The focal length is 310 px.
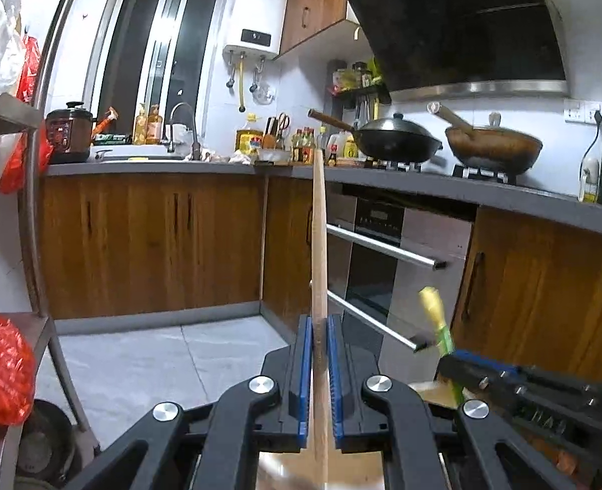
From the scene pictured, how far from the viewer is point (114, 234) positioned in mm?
1161

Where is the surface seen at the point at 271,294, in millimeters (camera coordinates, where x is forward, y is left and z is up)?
(1473, 142, -236)

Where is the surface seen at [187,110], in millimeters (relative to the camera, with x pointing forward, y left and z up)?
(1777, 748, 874)

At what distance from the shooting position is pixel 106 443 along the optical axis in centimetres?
64.9

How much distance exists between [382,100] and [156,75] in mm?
1428

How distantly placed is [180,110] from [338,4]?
3.819 ft

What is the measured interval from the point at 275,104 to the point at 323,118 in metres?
1.057

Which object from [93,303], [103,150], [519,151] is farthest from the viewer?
[103,150]

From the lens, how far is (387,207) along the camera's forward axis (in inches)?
31.08

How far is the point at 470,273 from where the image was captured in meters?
0.576

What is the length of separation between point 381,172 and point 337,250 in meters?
0.322

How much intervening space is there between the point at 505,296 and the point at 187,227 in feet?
4.069

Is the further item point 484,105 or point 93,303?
point 93,303

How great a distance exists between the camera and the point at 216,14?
1674mm

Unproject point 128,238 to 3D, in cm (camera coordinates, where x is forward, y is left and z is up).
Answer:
(119.8, 75.4, 2.9)

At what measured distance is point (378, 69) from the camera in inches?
53.59

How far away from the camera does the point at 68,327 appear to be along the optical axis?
112.0cm

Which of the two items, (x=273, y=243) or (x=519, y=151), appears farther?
(x=273, y=243)

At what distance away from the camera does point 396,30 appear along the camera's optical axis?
3.474ft

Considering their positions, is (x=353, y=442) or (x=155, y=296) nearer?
(x=353, y=442)

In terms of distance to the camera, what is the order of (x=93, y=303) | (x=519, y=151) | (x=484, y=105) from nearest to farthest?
(x=519, y=151), (x=484, y=105), (x=93, y=303)

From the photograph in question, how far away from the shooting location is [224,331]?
1.426m

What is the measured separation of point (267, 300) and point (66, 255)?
3.316 ft
